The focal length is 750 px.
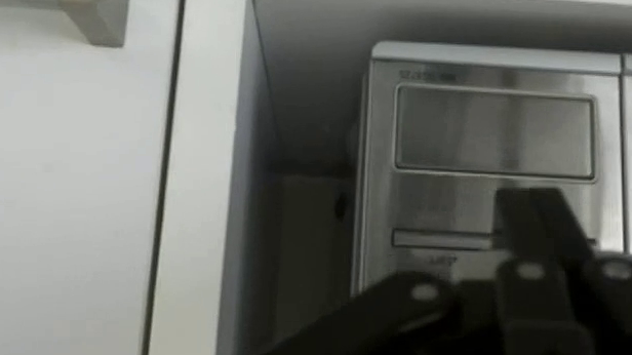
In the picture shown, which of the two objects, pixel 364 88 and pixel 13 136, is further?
pixel 364 88

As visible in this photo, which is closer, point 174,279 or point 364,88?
point 174,279

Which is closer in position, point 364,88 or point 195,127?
point 195,127

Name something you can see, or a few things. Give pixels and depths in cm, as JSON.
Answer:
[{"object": "silver microwave", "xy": [495, 131], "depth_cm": 24.7}]

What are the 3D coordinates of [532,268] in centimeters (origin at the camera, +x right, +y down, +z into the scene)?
(3.7, 1.5, 12.5)

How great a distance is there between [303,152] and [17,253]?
28.5cm

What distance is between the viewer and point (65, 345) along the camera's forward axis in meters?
0.23

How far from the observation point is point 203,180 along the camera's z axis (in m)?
0.23

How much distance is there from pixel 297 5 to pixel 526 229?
14.8cm

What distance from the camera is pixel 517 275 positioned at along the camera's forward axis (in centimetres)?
12.3

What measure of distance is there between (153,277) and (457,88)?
0.11 metres

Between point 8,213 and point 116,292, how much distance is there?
0.04 metres

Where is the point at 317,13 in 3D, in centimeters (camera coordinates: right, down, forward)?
(0.1, -5.9, 26.9)

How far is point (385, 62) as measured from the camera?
0.25m

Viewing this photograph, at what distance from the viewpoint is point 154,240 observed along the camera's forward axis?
232mm

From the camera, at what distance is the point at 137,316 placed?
0.23 m

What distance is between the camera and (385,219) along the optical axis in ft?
0.79

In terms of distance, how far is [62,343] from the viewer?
0.23 meters
